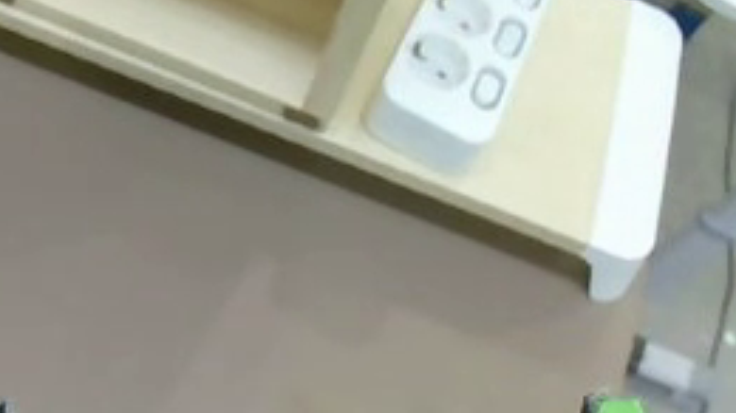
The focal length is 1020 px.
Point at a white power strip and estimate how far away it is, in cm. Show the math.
Location: (454, 74)
Edge pixels: (419, 7), (527, 57)
Size in pixels = √((527 - 419)² + (57 - 7)²) = 119 px
Physical size ≈ 7.0 cm
Depth = focal length × physical size / size in pixels = 1020 × 7.0 / 119 = 60.0 cm
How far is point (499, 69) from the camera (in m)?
0.576
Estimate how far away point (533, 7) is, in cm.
60.6
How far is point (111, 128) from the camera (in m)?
0.615
